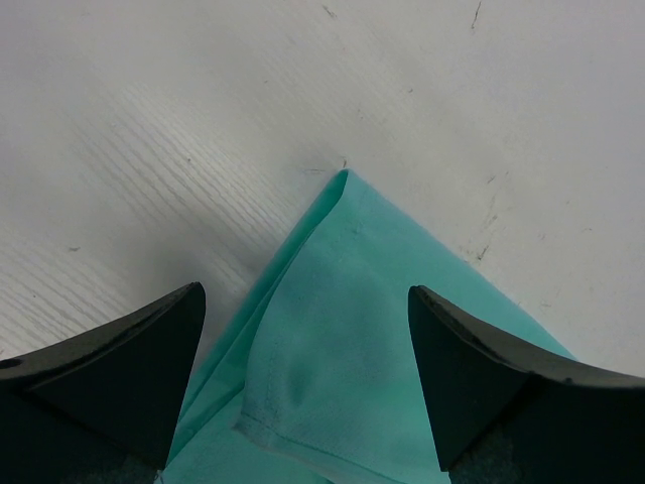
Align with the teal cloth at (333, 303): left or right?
Right.
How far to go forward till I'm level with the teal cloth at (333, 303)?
2.0 centimetres.
